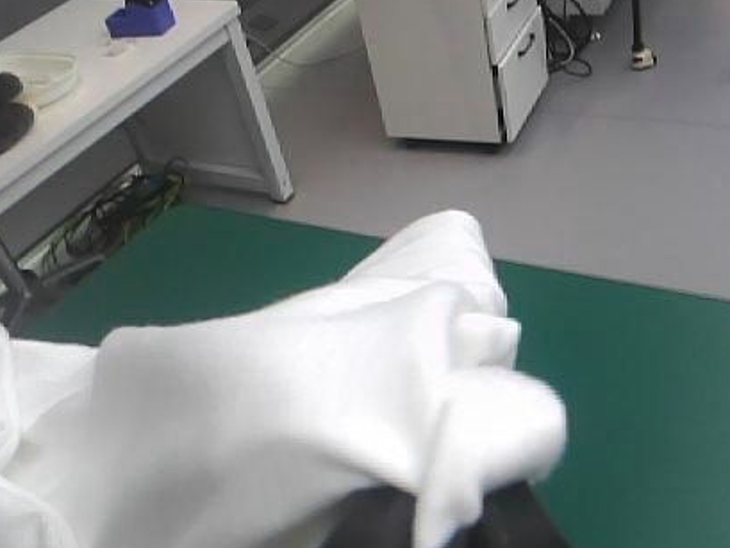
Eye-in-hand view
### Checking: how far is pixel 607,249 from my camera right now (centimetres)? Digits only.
204.8

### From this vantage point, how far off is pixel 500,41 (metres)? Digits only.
2.308

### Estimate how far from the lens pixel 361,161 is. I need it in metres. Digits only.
2.636

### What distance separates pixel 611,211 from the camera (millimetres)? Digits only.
2156

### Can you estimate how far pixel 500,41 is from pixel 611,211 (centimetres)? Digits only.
54.2

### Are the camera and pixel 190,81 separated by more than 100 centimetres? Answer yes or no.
yes

